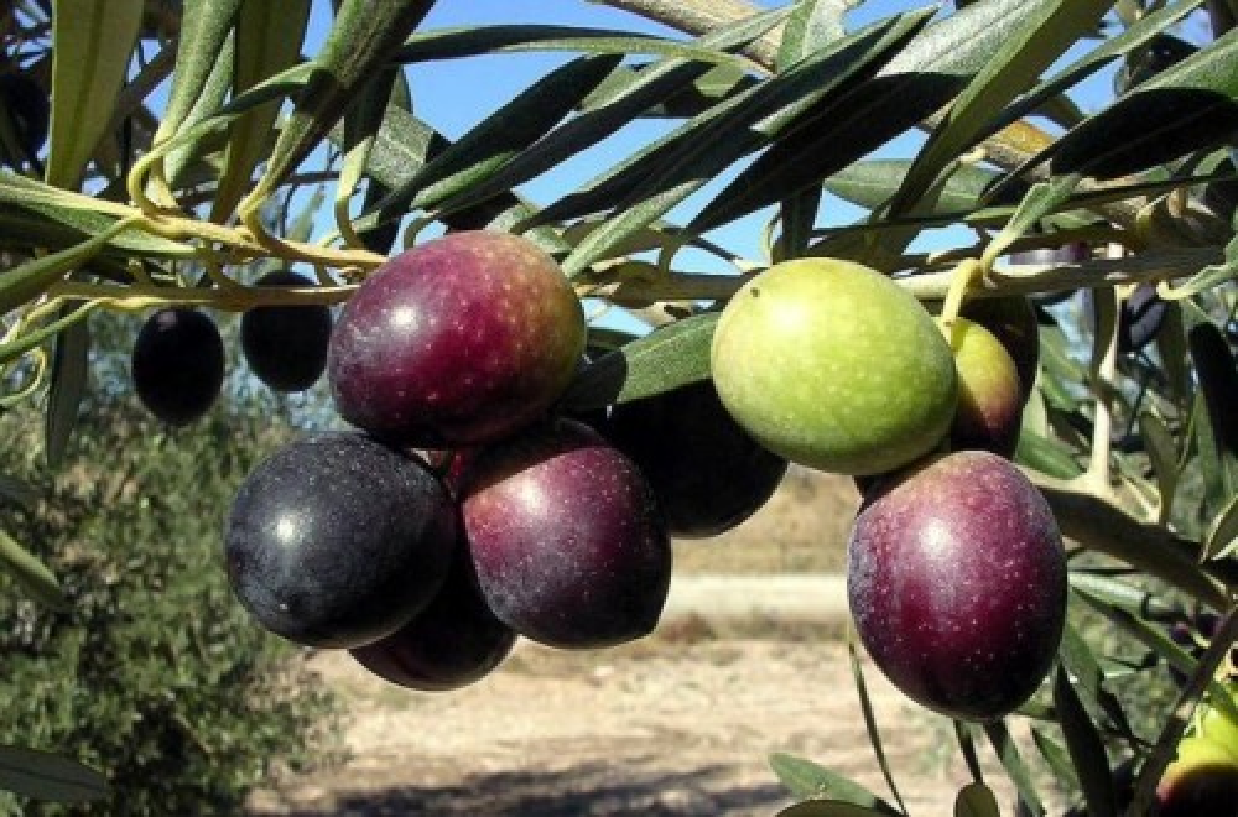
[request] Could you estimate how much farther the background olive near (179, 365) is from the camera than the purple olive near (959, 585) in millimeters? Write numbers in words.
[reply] one hundred seventy-four millimetres
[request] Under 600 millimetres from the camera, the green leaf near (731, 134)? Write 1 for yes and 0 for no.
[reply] 1
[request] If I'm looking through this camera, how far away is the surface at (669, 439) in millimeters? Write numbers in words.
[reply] two hundred sixty-eight millimetres
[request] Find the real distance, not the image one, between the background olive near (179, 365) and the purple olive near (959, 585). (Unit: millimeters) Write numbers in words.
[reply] two hundred five millimetres
